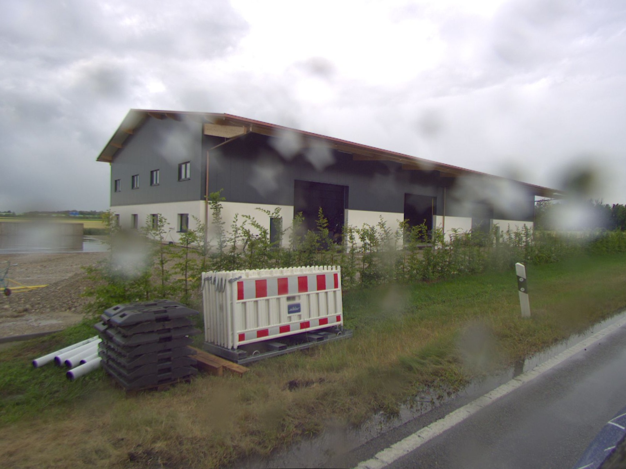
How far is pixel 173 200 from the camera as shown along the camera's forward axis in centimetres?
2762

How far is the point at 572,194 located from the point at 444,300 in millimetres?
59163

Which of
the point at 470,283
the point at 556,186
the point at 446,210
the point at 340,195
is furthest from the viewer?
the point at 340,195

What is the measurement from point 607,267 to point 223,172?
21.2m

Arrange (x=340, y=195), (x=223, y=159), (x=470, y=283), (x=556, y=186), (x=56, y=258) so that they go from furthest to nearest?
(x=340, y=195)
(x=556, y=186)
(x=223, y=159)
(x=56, y=258)
(x=470, y=283)

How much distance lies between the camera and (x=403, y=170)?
38.2 metres

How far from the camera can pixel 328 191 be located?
6165 centimetres

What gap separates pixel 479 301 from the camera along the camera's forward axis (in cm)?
918

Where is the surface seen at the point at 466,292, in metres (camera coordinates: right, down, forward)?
(4.35, 1.57, 11.04)

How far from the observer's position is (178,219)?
89.3 feet

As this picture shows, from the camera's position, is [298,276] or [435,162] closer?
[298,276]

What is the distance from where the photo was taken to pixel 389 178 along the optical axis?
36.7 metres

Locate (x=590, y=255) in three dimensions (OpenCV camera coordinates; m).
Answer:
(16.11, 1.16, 22.73)

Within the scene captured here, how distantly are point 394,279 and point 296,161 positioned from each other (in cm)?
1978

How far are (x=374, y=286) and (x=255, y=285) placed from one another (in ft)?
18.2

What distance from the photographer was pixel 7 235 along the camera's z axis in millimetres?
35944

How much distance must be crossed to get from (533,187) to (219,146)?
47638mm

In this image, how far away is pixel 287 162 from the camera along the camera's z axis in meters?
28.7

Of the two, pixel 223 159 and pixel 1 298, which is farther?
pixel 223 159

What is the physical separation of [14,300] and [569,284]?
1526 cm

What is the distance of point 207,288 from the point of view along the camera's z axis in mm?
5871

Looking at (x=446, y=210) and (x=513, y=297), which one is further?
(x=446, y=210)

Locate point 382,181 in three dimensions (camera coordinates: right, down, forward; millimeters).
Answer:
(6418, -4691, 36072)
